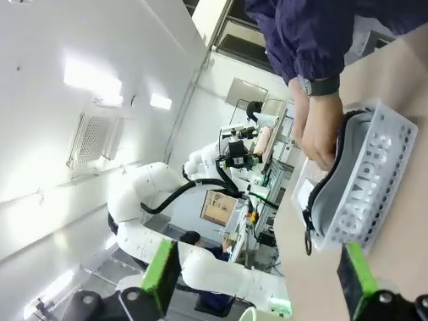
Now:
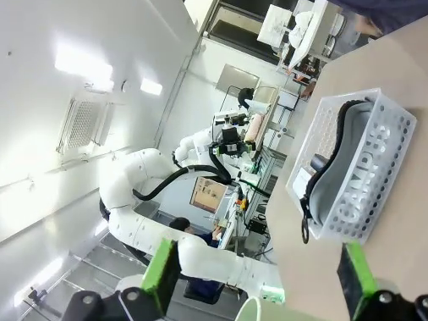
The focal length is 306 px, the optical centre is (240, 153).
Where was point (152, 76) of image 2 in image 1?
[161, 91]
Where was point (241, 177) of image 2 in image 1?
[251, 190]
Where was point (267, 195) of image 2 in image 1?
[276, 207]
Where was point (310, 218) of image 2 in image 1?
[312, 229]
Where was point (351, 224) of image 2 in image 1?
[353, 234]
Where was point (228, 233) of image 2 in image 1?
[238, 246]
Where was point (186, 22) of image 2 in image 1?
[194, 36]
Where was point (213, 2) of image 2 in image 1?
[221, 17]
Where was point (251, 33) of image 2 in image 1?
[259, 46]
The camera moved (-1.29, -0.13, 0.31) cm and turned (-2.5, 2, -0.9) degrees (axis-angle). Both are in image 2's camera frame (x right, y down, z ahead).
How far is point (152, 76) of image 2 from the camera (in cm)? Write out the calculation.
Same point in image 1: (161, 91)
Lens distortion: too large to triangulate
Estimated depth ≈ 437.0 cm
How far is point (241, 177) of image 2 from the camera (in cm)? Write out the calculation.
Same point in image 1: (251, 190)
Lens distortion: small
Corrected for the turn = (251, 190) rotated by (2.5, -2, 0.9) degrees = (240, 177)
Disparity in x = 240 − 241 = -1 px, too small to triangulate
Estimated depth ≈ 240.0 cm
